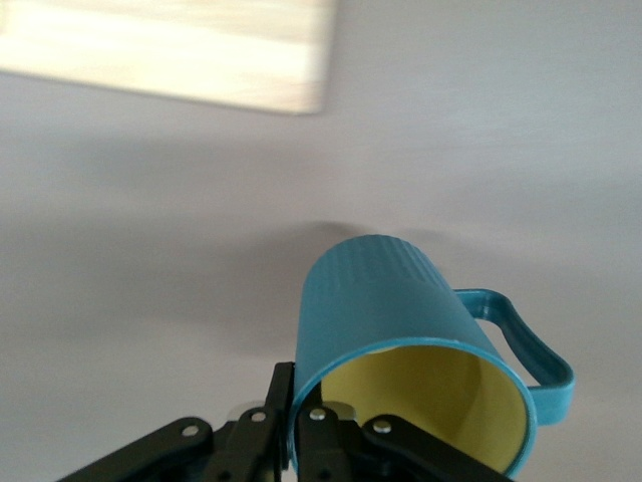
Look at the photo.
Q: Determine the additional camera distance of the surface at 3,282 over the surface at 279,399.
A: 13.2 cm
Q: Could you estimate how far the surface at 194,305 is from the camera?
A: 26.5 cm
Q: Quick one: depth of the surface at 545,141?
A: 23.5 cm
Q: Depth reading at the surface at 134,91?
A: 22.3 cm
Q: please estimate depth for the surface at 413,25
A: 21.9 cm
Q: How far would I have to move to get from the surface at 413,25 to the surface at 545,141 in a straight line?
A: 10.5 cm
